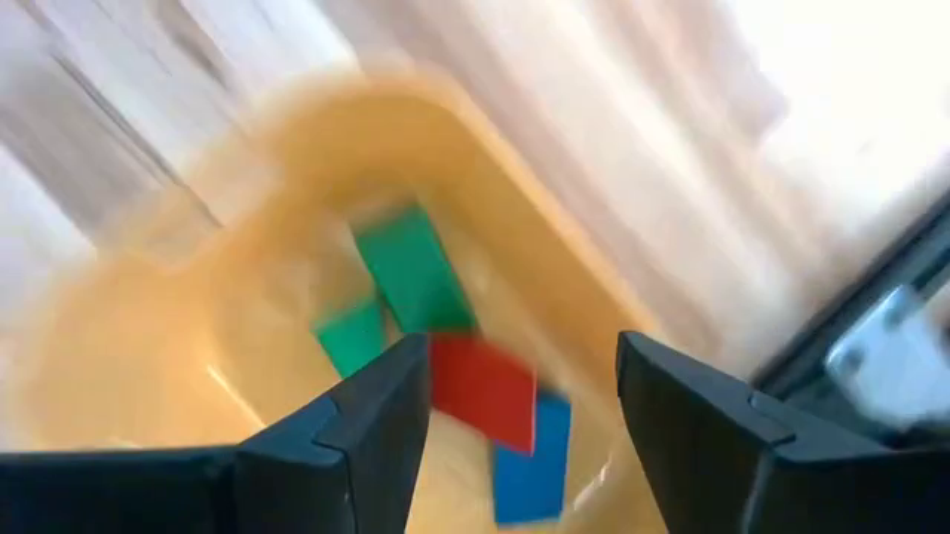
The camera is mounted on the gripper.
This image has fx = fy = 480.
- finger alignment to the red block at (483, 383): Left 1 cm / down 5 cm.
- nearer to end effector the green block at (401, 249) vs the blue block at (529, 475): The green block.
- fingertips to the red block at (483, 383) along approach axis: 7 cm.
